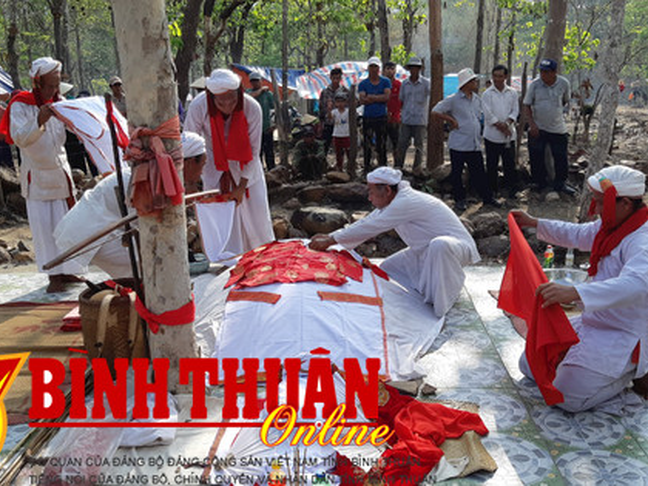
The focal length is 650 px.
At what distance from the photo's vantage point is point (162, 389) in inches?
129

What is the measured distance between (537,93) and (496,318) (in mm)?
4745

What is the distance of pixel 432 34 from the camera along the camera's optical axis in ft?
30.6

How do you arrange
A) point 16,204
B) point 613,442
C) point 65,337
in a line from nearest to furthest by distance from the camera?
1. point 613,442
2. point 65,337
3. point 16,204

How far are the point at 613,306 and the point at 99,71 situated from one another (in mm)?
48131

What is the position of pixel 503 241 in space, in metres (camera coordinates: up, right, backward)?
(0.02, 1.88, -6.75)

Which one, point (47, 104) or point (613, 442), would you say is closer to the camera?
point (613, 442)

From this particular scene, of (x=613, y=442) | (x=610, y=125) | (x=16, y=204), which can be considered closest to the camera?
(x=613, y=442)

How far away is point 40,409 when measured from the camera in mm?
3345

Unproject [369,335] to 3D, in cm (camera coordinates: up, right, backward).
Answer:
(-57, 28, -397)

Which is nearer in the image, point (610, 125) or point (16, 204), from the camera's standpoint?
point (610, 125)

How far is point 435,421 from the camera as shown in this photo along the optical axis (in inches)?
125

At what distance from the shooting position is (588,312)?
3.30 meters

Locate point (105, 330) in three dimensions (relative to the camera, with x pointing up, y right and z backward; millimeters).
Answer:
(-487, -1209, -3643)

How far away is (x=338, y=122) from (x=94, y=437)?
7934 millimetres

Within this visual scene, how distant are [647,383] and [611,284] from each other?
29.8 inches

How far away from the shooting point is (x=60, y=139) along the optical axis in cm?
529

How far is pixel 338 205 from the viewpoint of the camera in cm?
862

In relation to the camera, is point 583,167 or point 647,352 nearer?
point 647,352

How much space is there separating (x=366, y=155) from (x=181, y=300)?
7043 mm

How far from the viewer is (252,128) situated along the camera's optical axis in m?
5.61

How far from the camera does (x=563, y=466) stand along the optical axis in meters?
2.95

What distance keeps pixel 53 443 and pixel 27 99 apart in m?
2.92
